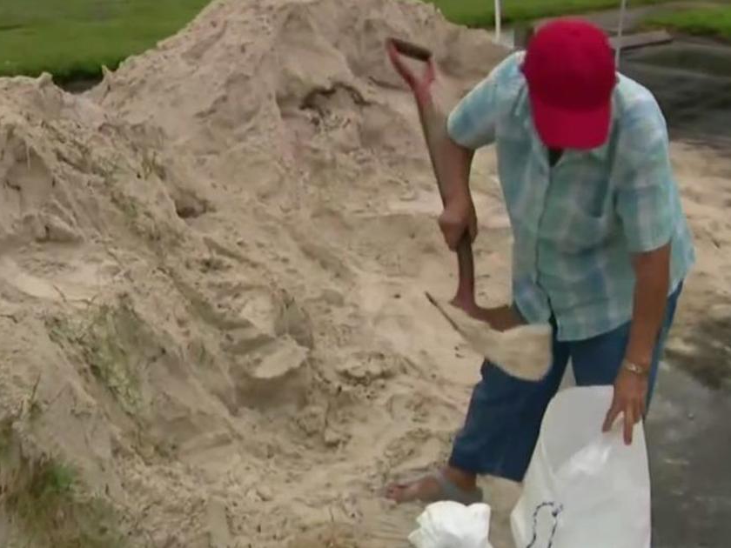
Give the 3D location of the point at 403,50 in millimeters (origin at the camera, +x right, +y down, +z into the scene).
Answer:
(102, -606, 3737)

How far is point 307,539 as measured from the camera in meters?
3.49

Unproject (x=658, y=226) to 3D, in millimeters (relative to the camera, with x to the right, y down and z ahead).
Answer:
(612, -99, 2887)

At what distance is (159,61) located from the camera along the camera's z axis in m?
6.07

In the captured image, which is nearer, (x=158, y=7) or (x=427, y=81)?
(x=427, y=81)

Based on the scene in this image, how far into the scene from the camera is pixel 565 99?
108 inches

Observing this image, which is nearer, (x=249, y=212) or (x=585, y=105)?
(x=585, y=105)

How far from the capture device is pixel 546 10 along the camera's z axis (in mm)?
12148

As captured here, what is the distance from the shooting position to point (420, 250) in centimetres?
568

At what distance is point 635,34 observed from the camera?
1163 cm

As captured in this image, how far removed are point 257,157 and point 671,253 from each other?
2.87m

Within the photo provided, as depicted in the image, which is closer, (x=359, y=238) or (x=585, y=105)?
(x=585, y=105)

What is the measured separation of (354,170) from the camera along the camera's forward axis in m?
6.16

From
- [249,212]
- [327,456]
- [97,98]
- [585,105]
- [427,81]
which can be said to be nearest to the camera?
[585,105]

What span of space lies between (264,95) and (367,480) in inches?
99.7

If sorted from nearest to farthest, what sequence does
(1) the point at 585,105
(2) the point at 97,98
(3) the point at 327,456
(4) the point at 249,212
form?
(1) the point at 585,105 < (3) the point at 327,456 < (4) the point at 249,212 < (2) the point at 97,98

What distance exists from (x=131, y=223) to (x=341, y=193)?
1929 mm

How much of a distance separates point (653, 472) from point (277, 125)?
2532 mm

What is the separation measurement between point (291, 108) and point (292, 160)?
38 centimetres

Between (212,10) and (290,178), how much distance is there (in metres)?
1.14

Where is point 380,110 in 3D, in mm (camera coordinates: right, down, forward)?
(72, -769, 6508)

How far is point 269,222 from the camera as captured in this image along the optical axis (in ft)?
16.8

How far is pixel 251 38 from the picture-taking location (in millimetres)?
6041
